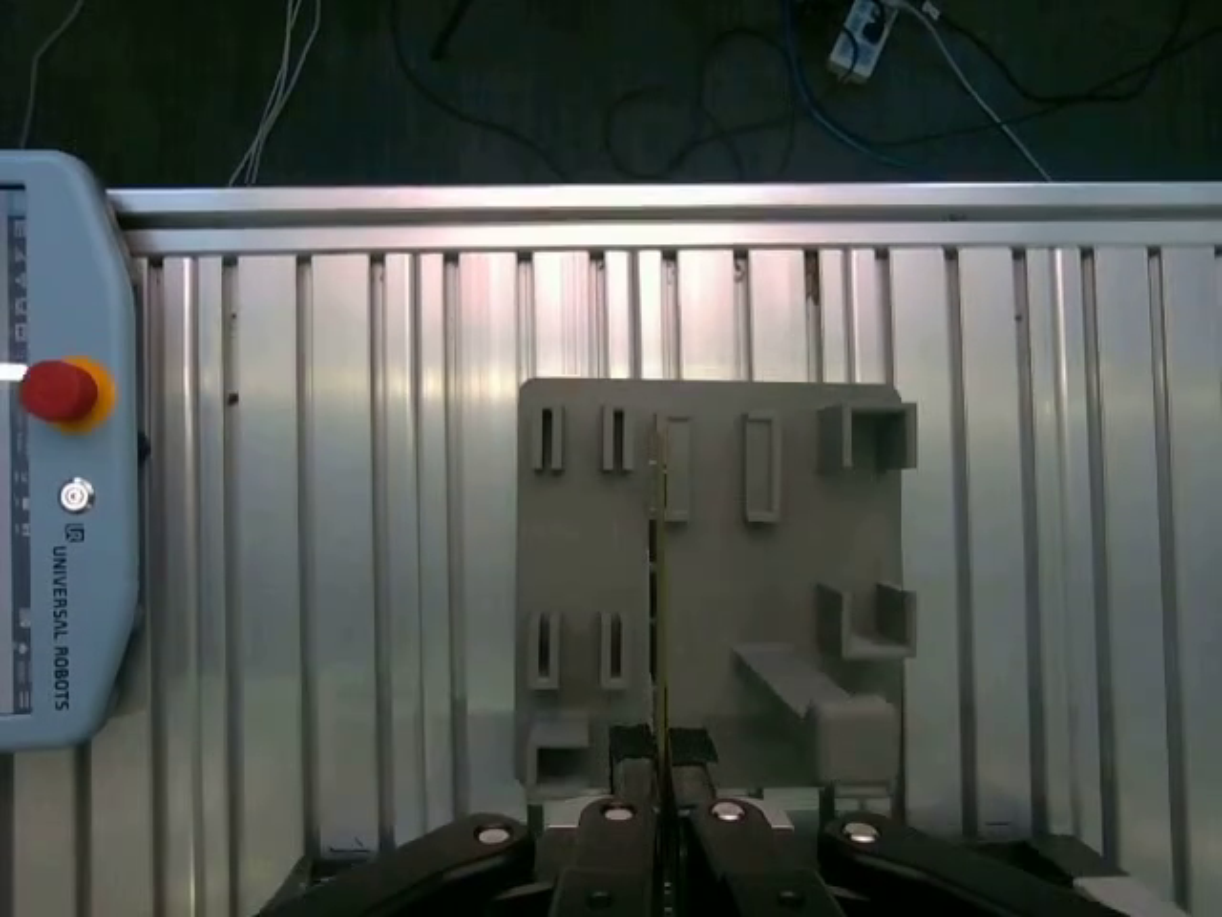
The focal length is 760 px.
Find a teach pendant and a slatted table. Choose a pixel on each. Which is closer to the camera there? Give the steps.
Teach pendant: at (58, 480), depth ≈ 36.6 cm
Slatted table: at (346, 575), depth ≈ 40.3 cm
Comparison: 36.6 < 40.3
Answer: teach pendant
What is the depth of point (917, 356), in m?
0.419
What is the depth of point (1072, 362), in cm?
42.3
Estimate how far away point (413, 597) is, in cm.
40.5
